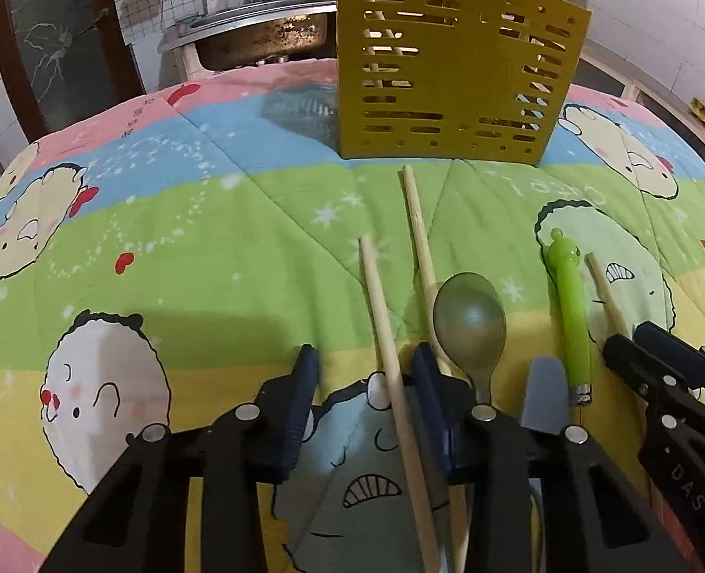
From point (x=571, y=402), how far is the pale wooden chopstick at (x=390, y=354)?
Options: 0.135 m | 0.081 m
0.081 m
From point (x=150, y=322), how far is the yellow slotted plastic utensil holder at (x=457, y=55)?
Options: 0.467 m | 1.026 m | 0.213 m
0.213 m
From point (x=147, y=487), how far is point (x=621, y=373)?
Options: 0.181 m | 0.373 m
0.181 m
